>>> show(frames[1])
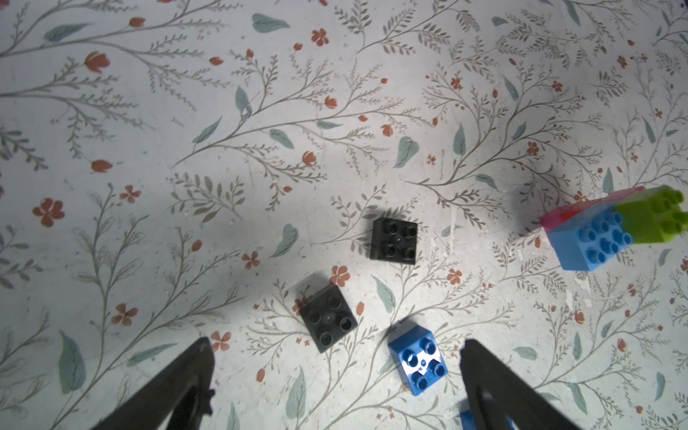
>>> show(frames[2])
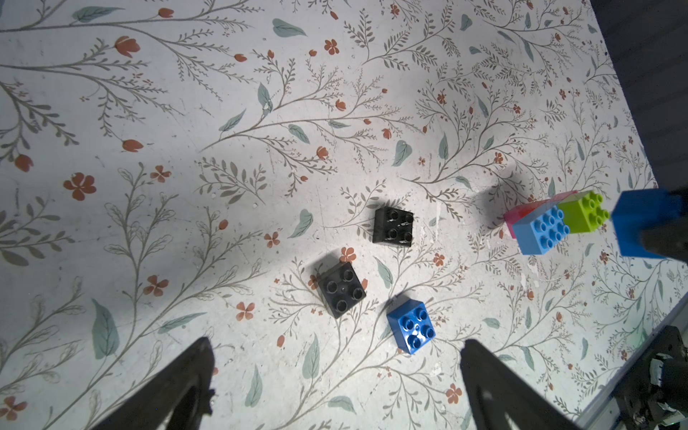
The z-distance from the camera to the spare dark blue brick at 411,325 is 209 mm.
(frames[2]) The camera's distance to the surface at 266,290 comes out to 192 mm.
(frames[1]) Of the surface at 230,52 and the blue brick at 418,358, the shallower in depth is the blue brick at 418,358.
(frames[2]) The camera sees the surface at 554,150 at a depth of 363 mm.
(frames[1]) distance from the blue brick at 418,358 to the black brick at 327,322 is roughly 71 mm
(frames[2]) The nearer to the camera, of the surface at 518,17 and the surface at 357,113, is the surface at 357,113.
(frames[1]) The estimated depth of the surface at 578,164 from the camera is 270 mm.
